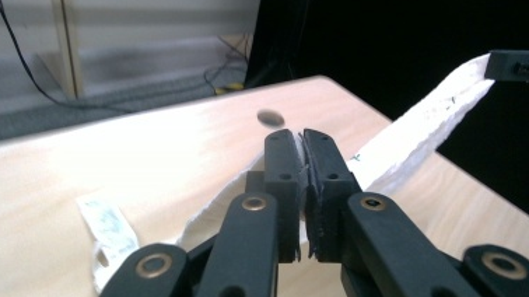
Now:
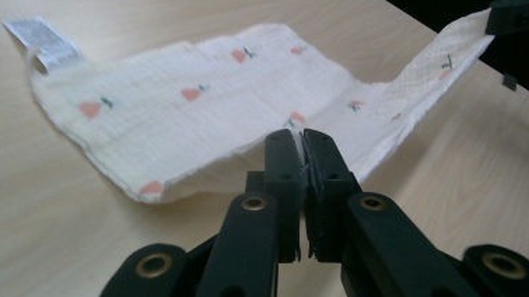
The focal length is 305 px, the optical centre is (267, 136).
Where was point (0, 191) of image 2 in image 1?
out of view
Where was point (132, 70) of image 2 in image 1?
hidden
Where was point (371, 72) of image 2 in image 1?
hidden
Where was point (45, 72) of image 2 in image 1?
hidden
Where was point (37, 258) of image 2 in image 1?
out of view
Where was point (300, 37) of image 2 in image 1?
hidden
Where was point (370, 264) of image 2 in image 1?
on the gripper
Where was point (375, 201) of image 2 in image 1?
on the gripper
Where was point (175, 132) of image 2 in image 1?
out of view
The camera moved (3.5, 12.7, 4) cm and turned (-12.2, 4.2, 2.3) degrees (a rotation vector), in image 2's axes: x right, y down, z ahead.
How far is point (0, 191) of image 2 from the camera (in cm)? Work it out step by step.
In image 1: out of view, so can't triangulate
Depth by eye ~ 18.0 cm
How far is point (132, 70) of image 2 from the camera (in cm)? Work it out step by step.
In image 1: hidden, so can't triangulate
Depth by eye ~ 27.1 cm
